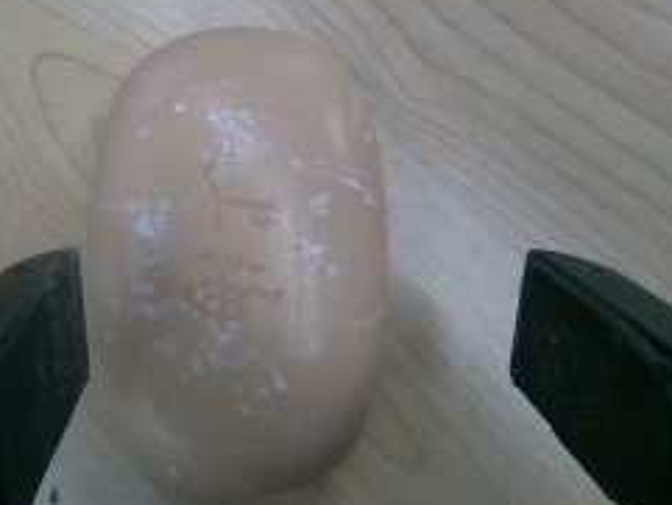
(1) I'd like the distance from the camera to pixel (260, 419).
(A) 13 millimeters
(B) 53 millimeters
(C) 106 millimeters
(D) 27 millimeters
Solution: (C)
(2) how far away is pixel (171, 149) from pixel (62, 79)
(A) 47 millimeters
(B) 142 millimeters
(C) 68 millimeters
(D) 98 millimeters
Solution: (A)
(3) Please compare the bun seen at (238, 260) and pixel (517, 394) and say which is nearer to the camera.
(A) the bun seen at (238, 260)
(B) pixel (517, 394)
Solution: (A)
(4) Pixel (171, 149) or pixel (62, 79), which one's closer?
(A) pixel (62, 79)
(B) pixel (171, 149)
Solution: (B)
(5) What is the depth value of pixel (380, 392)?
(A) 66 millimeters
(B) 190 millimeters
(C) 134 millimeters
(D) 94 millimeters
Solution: (C)
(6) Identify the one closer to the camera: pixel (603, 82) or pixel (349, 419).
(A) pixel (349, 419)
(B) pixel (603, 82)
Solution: (A)
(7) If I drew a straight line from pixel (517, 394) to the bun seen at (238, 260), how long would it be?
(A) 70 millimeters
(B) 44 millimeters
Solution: (A)
